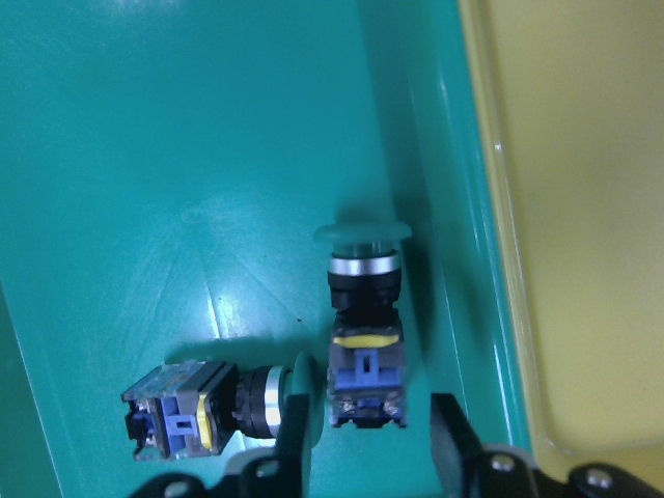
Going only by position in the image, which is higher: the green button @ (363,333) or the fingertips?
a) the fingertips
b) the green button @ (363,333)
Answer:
b)
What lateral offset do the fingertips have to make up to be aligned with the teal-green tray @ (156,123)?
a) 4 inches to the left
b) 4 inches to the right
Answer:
a)
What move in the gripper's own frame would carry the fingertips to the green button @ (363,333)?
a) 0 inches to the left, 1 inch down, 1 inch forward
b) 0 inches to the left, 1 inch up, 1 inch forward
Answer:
b)
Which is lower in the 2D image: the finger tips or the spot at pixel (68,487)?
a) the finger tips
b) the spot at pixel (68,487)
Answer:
b)
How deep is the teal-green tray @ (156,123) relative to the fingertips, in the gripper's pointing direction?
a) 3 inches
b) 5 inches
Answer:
a)
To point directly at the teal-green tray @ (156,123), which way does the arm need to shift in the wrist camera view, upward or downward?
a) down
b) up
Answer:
b)
